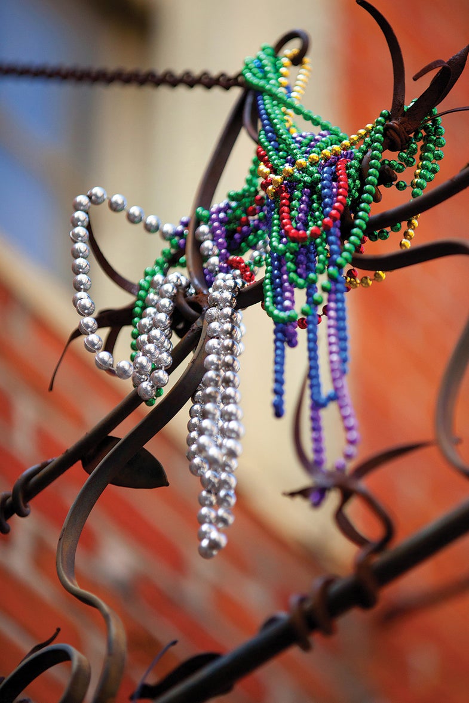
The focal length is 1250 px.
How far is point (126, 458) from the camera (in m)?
0.843
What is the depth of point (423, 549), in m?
0.713
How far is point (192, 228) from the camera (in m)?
0.919
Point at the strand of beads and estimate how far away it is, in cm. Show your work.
Pixel: (218, 418)
Edges: (210, 557), (223, 273)
Size in the image = √((223 - 210)² + (557 - 273)²) = 284 px
Actual size ≈ 18.5 cm
Distance = focal length · actual size / size in the image = 1250 · 18.5 / 284 = 81.4 cm
